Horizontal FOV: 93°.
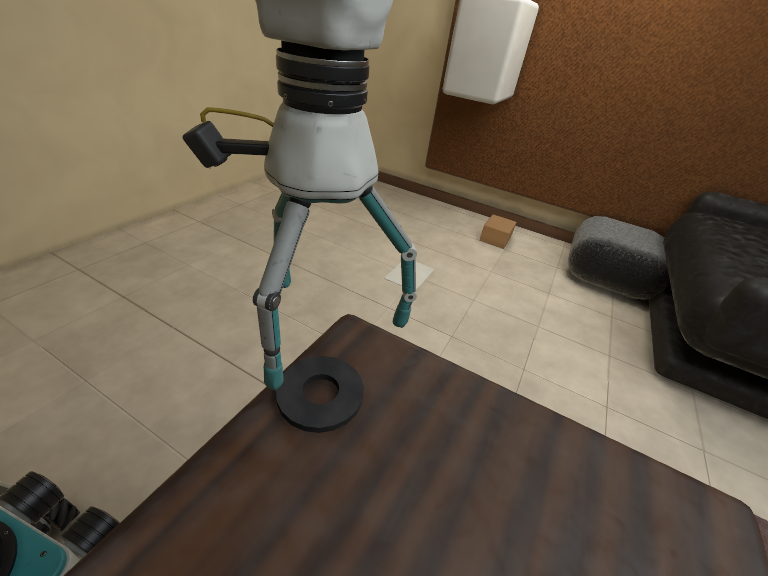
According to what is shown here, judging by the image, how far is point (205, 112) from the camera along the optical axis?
0.801ft

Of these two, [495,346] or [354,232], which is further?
[354,232]

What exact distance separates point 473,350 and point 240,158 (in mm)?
2221

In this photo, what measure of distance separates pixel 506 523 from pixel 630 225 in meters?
2.563

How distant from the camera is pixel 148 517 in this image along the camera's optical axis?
0.322 metres

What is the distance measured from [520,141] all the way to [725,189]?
1.183 metres

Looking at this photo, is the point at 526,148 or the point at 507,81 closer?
the point at 507,81

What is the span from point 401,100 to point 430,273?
5.165 ft

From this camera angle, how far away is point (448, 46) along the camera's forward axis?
2.434 meters

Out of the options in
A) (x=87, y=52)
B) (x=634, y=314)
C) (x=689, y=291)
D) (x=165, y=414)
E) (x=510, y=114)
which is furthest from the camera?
(x=510, y=114)

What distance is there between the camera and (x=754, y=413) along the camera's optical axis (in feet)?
5.173

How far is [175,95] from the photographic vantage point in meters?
2.160

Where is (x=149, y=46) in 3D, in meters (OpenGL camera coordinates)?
(-1.249, 1.286, -1.947)

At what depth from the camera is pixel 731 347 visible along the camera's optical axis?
1.367 metres

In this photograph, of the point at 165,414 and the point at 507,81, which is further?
the point at 507,81

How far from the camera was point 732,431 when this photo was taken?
1.505 meters

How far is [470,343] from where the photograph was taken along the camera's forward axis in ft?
5.701

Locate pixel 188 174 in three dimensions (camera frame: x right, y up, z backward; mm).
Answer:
(-1298, 754, -2426)

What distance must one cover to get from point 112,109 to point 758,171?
3.473 meters

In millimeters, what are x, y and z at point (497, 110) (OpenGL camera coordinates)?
(768, 1200, -2472)

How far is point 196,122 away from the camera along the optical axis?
2.337 meters

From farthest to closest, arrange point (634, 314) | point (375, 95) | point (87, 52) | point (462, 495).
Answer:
point (375, 95) > point (634, 314) > point (87, 52) > point (462, 495)

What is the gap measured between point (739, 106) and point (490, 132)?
1295 mm
